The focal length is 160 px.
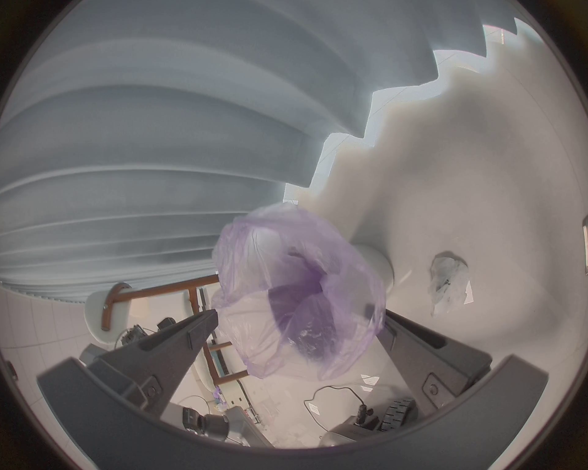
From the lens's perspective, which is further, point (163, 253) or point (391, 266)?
point (163, 253)

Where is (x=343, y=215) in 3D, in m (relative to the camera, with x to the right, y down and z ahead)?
(0.142, -0.056, 0.447)

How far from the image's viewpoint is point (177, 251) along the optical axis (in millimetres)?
653

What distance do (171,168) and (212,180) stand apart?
0.575 feet

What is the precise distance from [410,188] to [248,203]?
0.470 metres

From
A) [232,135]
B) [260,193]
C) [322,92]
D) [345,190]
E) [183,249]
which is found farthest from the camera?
[183,249]

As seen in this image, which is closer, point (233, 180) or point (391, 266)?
point (391, 266)

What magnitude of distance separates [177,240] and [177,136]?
55.1 centimetres

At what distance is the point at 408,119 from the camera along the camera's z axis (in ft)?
0.889

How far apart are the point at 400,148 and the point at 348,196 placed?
184mm

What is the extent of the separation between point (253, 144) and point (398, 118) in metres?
0.351

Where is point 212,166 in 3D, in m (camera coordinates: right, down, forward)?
(-0.165, -0.139, 0.287)

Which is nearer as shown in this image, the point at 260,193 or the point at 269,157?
the point at 269,157

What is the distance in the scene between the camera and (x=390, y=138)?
315mm

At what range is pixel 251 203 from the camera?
532mm

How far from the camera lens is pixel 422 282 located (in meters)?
0.293

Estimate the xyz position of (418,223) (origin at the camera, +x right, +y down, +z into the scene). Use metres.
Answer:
(0.276, -0.025, 0.301)

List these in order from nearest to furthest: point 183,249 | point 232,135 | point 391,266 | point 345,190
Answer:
point 232,135 < point 391,266 < point 345,190 < point 183,249

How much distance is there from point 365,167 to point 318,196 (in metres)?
0.174

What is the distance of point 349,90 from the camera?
0.251m

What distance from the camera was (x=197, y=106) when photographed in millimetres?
214

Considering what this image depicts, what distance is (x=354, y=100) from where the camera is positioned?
27.1cm

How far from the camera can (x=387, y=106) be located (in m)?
0.301
